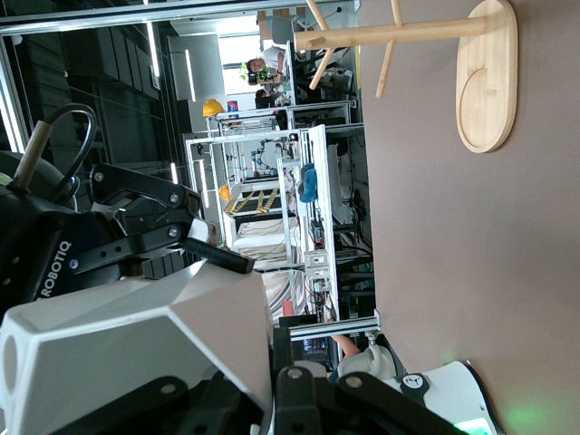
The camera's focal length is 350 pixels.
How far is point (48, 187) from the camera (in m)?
0.27
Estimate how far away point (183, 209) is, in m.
0.21
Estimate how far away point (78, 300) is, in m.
0.15
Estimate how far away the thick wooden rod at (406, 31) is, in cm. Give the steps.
Actual size ≈ 28.7 cm
Edges: (294, 42), (484, 25)
Apparent size = √((484 - 294)² + (42 - 25)²) = 191 px
Distance from the camera = focal length · actual size / apparent size = 350 · 28.7 / 191 = 52.6 cm
